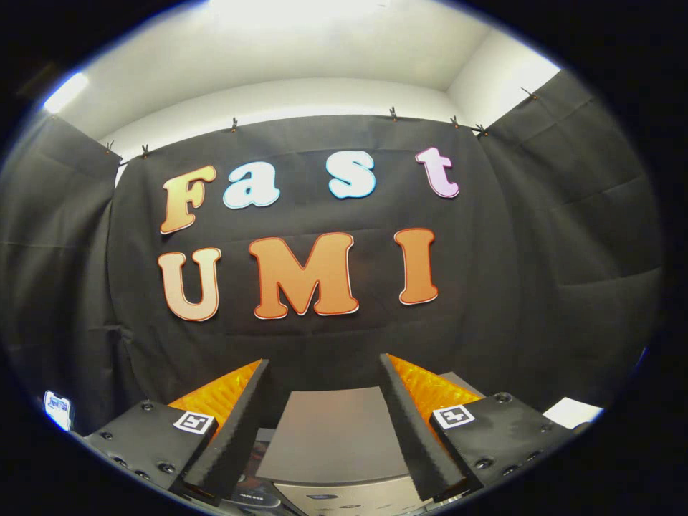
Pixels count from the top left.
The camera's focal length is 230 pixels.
[request] Say which is nearer to the lens: the washing machine seen at (332, 437) or the surface at (271, 185).
[reply] The washing machine seen at (332, 437)
[request] The surface at (330, 294) is how far from the camera in inches?
[reply] 32.1 inches
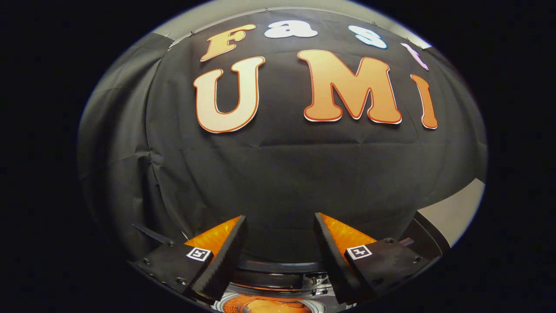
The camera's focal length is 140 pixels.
[request] Say which is nearer to the lens: the surface at (318, 68) or the surface at (368, 228).
[reply] The surface at (318, 68)
[request] The black cloth wall seen at (278, 173) is how far from the camera in inches?
[reply] 19.5 inches
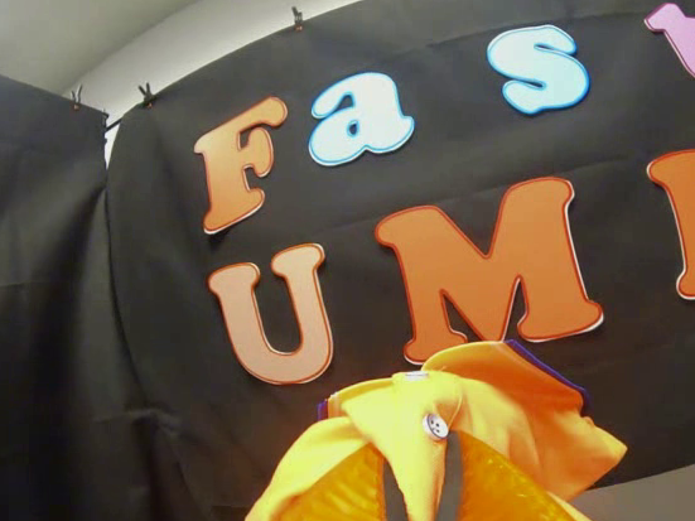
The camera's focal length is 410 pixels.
[request] Say which is nearer to the lens: the surface at (670, 405) or the surface at (508, 67).
[reply] The surface at (670, 405)
[request] The surface at (188, 478) is how far from the camera in inches?
[reply] 35.0 inches
